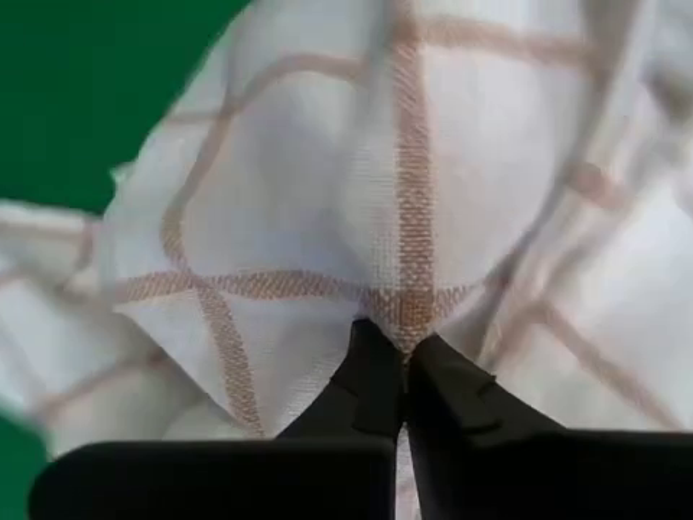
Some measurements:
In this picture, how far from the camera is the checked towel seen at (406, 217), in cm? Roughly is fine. 11
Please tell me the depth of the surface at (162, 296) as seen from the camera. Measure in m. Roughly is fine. 0.16
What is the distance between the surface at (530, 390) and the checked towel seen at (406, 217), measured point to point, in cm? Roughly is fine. 11
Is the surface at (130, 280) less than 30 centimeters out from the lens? Yes.
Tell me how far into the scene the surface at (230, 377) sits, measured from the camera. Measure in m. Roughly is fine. 0.15
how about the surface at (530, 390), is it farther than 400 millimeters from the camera No.
